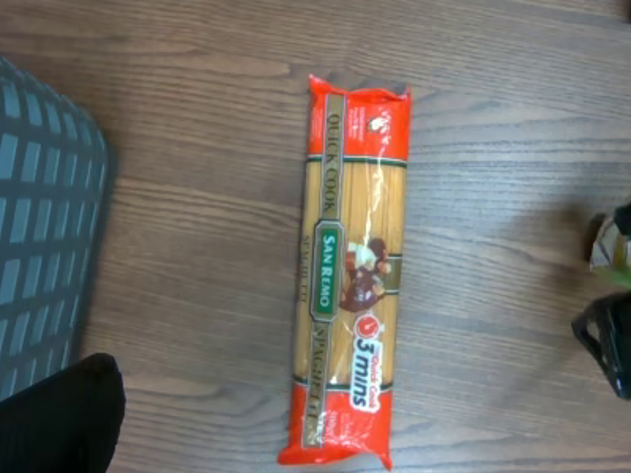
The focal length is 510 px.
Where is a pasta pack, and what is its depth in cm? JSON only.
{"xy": [358, 137], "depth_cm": 41.0}
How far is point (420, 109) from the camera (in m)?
0.448
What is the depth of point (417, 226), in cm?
44.3
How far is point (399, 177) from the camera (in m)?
0.418
